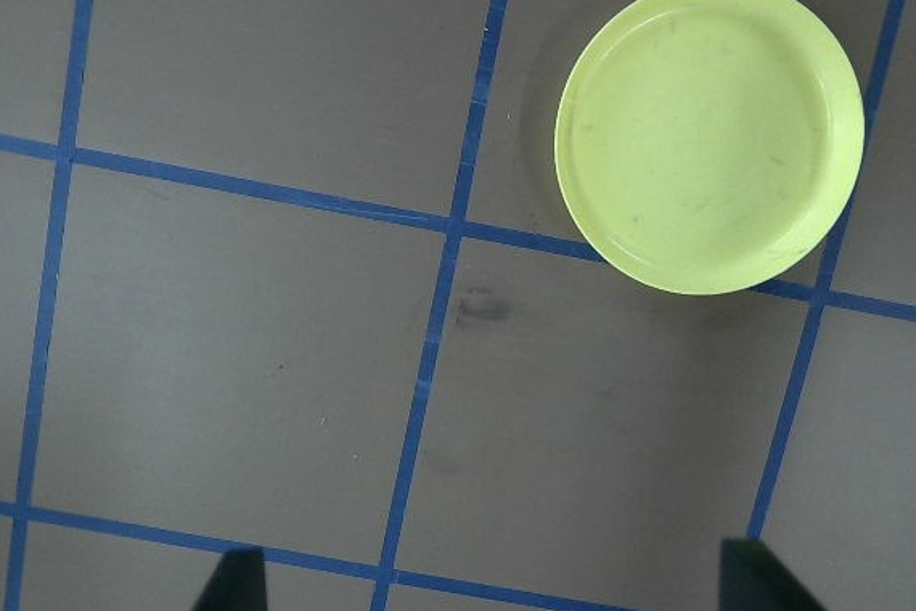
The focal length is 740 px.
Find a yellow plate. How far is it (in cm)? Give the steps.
Position in the image: (711, 114)
Edges: (597, 248), (822, 23)
Size in the image = sqrt((822 - 597)**2 + (248 - 23)**2) = 318 px
Actual size ~ 18.2 cm
Distance from the camera = focal length * actual size / size in the image = 740 * 18.2 / 318 = 42.4 cm
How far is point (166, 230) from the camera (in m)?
0.464
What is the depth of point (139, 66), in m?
0.449
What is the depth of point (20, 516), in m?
0.493
